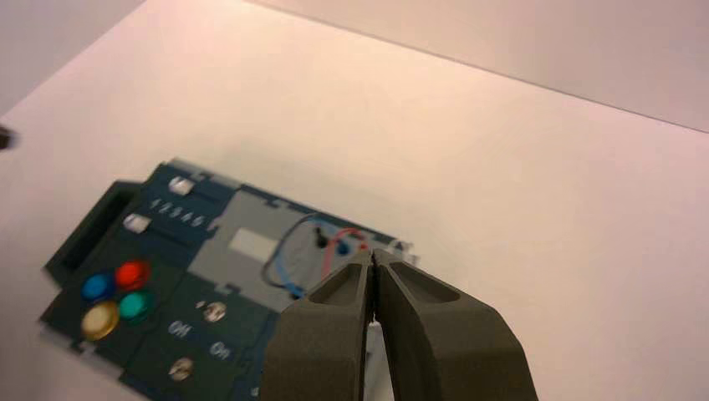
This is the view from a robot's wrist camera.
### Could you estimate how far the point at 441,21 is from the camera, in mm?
545

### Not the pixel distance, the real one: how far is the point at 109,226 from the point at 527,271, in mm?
487

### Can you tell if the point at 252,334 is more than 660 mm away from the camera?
No

